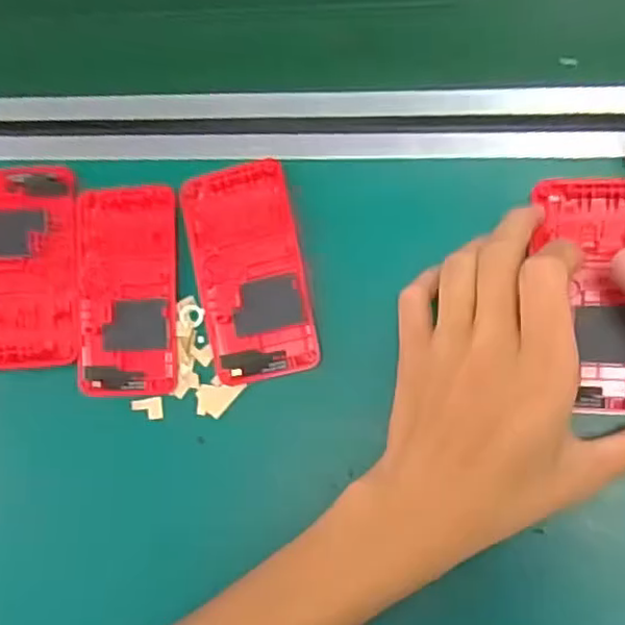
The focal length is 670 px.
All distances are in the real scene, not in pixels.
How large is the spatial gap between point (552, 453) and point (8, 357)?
1.031ft

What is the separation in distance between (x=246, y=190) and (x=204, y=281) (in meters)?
0.058

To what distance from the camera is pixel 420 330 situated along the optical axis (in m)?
0.330

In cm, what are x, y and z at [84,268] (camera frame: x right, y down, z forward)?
(-13.4, -2.2, 42.5)

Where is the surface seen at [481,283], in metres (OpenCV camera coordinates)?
(0.081, -0.012, 0.314)

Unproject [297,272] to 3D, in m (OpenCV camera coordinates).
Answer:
(-0.007, -0.020, 0.389)

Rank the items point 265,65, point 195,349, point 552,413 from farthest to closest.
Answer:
point 265,65, point 195,349, point 552,413

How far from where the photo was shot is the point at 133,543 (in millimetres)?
580

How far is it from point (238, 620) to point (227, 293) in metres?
0.183

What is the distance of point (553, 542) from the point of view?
33.1 cm

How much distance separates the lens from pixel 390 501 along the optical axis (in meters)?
0.300

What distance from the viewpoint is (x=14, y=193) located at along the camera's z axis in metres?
0.444

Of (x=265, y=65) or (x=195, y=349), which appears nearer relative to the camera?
(x=195, y=349)

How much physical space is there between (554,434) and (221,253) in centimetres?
21.5

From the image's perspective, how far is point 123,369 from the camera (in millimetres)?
405

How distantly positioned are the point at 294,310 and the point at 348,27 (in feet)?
3.005

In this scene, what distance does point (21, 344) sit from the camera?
1.384 ft

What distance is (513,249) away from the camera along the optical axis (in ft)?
1.035

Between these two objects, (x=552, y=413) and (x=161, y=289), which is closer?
(x=552, y=413)

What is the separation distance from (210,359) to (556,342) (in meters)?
0.202

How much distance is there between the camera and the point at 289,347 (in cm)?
38.4

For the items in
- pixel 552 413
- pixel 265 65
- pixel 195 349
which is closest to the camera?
pixel 552 413
